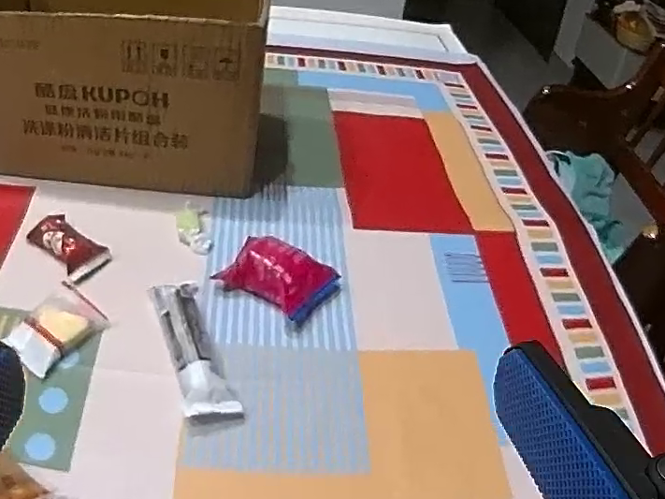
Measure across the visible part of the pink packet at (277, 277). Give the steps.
Real size ≈ 6.5 cm
Opposite edges: (236, 255), (324, 303)
Size in pixels = √((324 - 236)² + (303 - 255)²) = 100 px
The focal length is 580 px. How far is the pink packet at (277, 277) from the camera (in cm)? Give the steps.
Distance from the camera = focal length × real size / size in pixels = 580 × 6.5 / 100 = 37.7 cm
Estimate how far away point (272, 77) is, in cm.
64.5
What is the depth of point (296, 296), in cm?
35.5
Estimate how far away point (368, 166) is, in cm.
51.3
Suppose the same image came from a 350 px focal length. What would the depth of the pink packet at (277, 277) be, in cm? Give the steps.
Distance from the camera = focal length × real size / size in pixels = 350 × 6.5 / 100 = 22.8 cm
